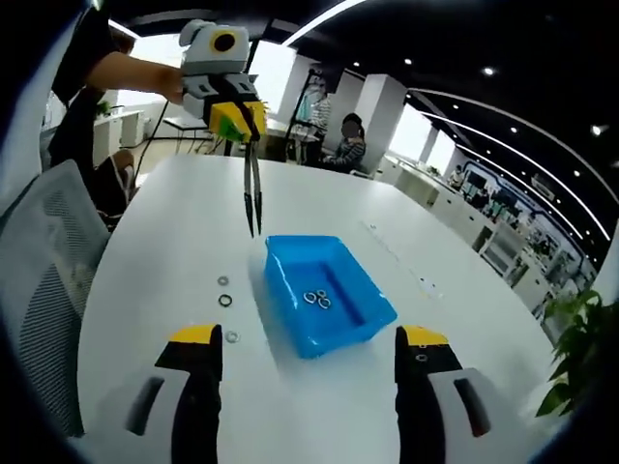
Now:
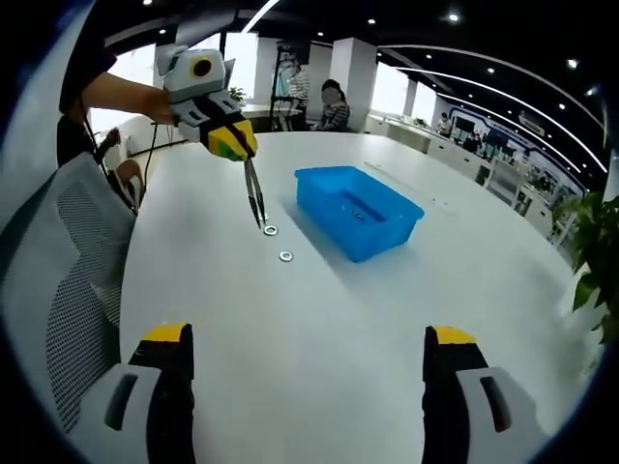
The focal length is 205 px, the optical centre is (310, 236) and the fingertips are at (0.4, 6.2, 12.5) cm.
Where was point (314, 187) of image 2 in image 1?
[281, 264]
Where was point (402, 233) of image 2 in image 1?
[365, 335]
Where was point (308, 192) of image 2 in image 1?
[274, 266]
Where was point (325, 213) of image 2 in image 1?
[285, 296]
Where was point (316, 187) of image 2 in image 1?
[283, 264]
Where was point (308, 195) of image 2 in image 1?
[274, 269]
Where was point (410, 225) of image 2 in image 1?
[377, 327]
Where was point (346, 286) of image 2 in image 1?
[289, 390]
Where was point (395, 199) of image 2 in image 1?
[369, 290]
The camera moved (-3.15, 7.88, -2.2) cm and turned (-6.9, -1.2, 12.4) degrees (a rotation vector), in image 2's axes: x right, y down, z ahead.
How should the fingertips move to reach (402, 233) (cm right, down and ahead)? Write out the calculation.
Match in image 1: (365, 335)
Lens distortion: too large to triangulate
Depth by eye ~ 24.7 cm
Right of the camera ~ 12.0 cm
Down from the camera ~ -0.3 cm
Offset = (right, down, depth) - fingertips = (12.0, -0.3, 24.7) - (0.4, 6.2, 12.5) = (11.6, -6.5, 12.2) cm
Between the fingers? no
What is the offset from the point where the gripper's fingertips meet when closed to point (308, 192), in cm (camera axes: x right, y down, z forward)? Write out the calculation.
Match in image 1: (274, 266)
Lens distortion: small
With the camera's turn undone = (274, 266) rotated by (6.9, 1.2, -12.4) degrees = (283, 248)
Disparity in y = 248 - 192 = 56 px
Pixels from centre = 248 - 236 = 12 px
Depth = (focal length * move down - pixels from centre * move ahead) / disparity = (205 * 7.88 - 12 * (-2.2)) / 56 = (1615.4 - (-26.4)) / 56 = 1641.8 / 56 = 29.3 cm
Right of the camera = (x - centre x) * depth / focal length = (308 - 310) * 29.3 / 205 = -0.3 cm
Down from the camera = (y - centre y) * depth / focal length = (192 - 236) * 29.3 / 205 = -6.3 cm
Offset = (right, down, depth) - fingertips = (-0.3, -6.3, 29.3) - (0.4, 6.2, 12.5) = (-0.7, -12.5, 16.8) cm
Between the fingers? no
